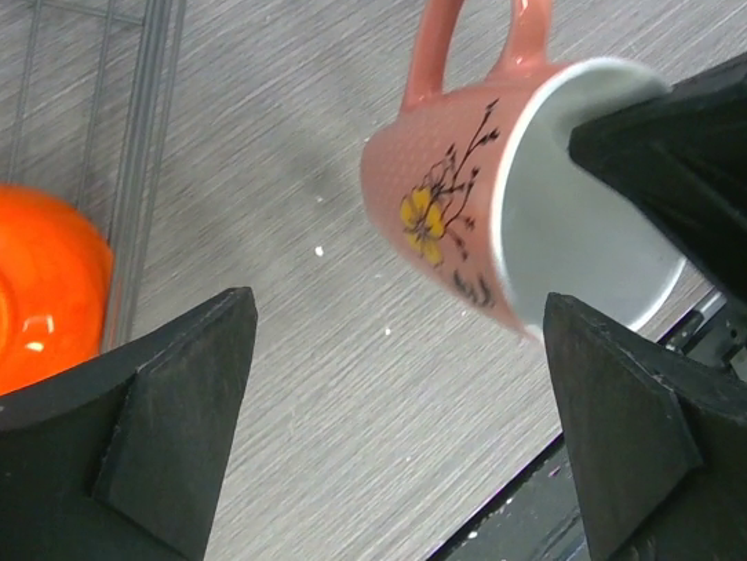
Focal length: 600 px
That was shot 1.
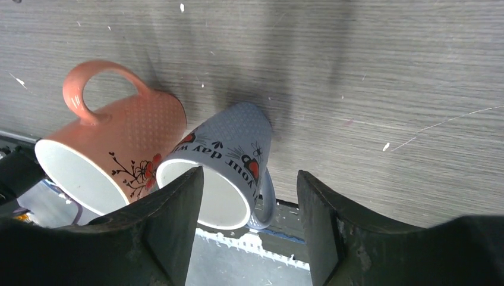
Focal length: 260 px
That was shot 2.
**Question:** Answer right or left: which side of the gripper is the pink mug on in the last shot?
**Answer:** Left

